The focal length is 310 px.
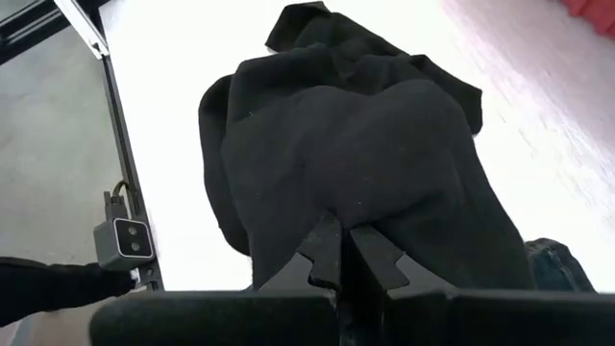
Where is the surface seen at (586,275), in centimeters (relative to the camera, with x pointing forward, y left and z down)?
(22.4, -20.2, 7.3)

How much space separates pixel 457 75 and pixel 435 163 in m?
0.26

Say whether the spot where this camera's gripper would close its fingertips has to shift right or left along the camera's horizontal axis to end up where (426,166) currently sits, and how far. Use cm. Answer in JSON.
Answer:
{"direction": "right", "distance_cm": 3.3}

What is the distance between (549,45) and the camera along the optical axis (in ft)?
1.04

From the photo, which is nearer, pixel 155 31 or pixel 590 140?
pixel 590 140

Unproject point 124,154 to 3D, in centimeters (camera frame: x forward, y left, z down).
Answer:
(40.0, 23.8, -2.6)

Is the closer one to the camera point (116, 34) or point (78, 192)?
point (116, 34)

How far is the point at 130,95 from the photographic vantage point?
43.2cm

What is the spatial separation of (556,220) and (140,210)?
1.392 feet

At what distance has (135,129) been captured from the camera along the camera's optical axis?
410 mm

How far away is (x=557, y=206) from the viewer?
0.27m

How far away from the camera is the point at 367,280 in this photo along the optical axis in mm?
71

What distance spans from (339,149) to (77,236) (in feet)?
5.16

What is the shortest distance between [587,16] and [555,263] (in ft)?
0.85

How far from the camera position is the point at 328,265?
6.8 cm

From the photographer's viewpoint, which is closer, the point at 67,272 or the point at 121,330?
the point at 121,330

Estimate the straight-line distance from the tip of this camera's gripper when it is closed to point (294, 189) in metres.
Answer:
0.03

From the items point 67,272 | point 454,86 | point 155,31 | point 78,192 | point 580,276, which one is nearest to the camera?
point 580,276

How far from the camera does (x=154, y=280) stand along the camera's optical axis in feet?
1.09

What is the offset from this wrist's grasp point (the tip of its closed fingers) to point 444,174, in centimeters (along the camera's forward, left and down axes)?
(0.9, -4.1, -1.9)

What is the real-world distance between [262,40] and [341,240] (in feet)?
1.27

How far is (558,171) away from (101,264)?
43.1 cm

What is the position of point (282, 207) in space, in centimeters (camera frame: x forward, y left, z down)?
(12.8, 1.1, 1.3)

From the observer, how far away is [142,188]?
1.233 feet

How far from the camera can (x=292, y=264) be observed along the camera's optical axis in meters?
0.07

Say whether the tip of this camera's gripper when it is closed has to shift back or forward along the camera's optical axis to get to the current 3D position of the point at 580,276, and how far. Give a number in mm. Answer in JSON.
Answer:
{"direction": "forward", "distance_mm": 111}

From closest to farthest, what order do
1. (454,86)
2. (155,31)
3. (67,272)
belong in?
(454,86)
(155,31)
(67,272)
